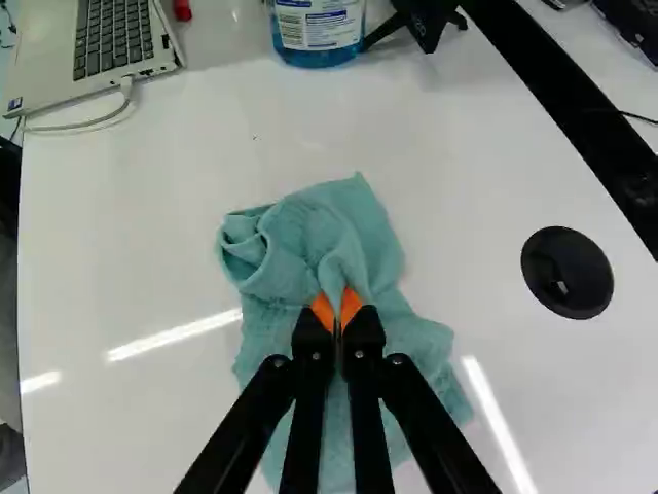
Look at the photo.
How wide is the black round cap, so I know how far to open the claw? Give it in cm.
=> It measures about 9.1 centimeters.
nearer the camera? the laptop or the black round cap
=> It's the black round cap.
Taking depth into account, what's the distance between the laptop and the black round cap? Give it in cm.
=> It's about 59.3 centimeters.
